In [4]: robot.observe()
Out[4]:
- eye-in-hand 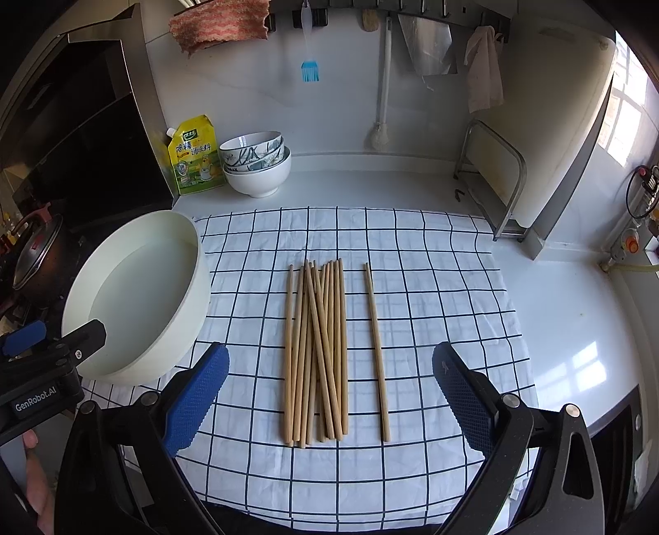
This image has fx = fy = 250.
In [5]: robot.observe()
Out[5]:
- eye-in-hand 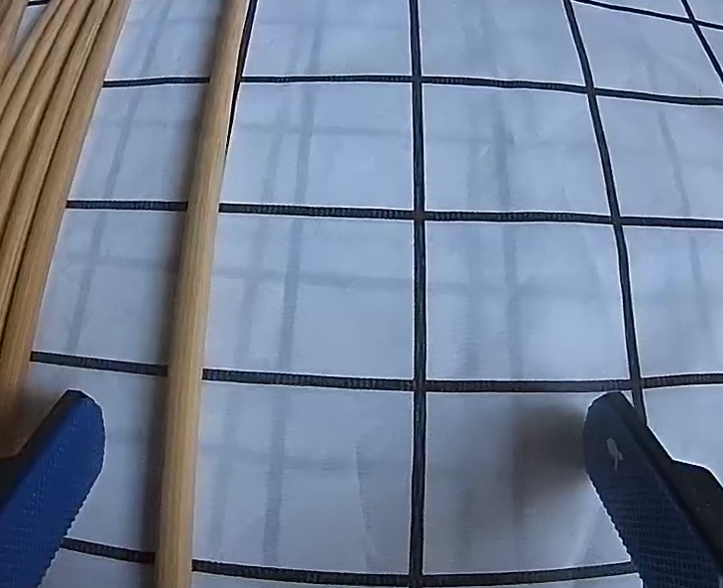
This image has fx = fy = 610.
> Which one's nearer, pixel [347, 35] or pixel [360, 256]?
pixel [360, 256]
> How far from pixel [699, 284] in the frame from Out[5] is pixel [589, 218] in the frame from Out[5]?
about 3.1 cm
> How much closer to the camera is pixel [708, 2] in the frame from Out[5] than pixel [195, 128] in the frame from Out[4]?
25.3 cm
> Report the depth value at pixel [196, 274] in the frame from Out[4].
about 25.8 cm
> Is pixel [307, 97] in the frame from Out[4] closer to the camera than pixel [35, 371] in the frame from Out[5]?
no
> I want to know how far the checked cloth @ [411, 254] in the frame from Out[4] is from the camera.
about 37.0 cm
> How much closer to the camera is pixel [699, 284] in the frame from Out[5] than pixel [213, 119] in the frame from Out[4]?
28.6 cm
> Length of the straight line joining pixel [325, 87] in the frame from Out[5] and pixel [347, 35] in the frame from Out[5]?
about 1.9 cm
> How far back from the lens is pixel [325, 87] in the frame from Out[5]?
about 14.8 cm
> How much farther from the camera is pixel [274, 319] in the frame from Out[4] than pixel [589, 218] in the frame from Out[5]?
17.7 cm
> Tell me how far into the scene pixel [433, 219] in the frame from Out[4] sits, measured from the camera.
about 37.7 cm
